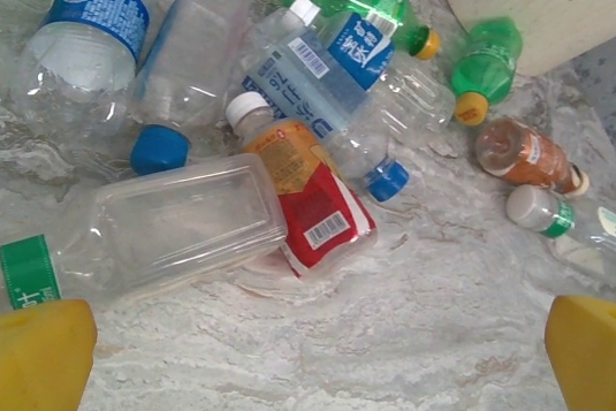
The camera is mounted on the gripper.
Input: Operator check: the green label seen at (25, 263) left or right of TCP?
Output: left
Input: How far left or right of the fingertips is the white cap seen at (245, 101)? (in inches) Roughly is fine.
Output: 2 to the left
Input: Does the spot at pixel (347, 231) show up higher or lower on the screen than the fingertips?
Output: higher
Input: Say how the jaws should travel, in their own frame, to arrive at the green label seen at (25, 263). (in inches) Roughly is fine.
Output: 5 to the left, 2 down and 3 forward
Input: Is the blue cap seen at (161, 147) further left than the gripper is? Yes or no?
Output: yes
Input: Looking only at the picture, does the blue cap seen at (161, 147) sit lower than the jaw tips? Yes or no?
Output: no
